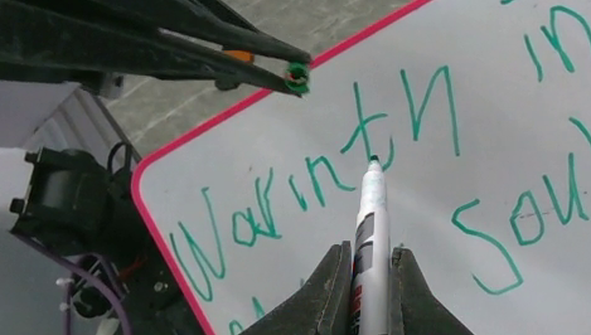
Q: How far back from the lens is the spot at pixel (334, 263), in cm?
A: 12.7
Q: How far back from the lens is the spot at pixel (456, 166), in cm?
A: 35.1
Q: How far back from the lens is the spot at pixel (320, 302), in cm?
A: 10.1
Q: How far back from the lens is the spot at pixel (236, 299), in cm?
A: 39.8
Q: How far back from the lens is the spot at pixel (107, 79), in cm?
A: 28.2
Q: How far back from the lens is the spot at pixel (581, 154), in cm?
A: 32.8
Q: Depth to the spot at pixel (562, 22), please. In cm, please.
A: 32.9
